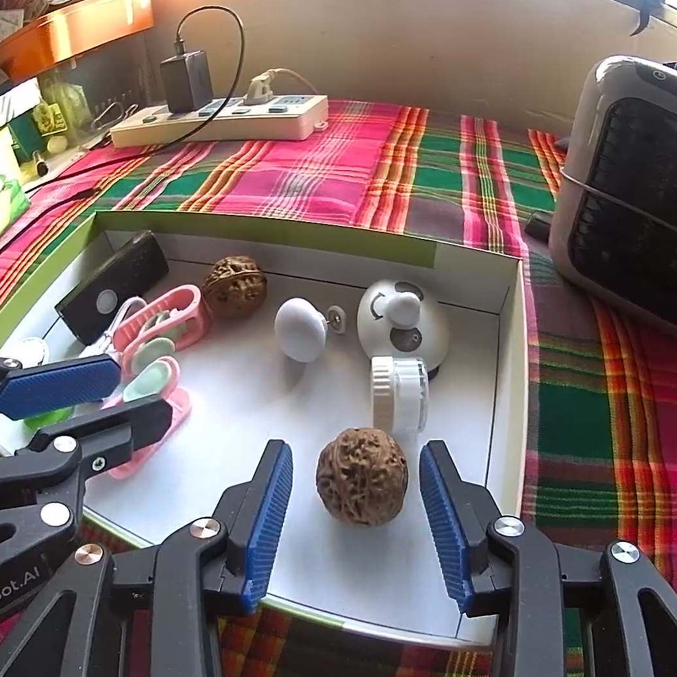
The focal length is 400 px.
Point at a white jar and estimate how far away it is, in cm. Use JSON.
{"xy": [396, 393], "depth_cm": 12.6}
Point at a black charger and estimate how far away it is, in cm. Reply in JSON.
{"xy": [186, 82], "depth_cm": 31.4}
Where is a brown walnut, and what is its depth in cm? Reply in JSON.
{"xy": [361, 483], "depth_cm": 10.9}
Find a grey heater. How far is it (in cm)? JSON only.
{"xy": [672, 195], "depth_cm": 12.3}
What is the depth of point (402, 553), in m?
0.12
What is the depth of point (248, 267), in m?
0.17
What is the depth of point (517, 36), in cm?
32.6
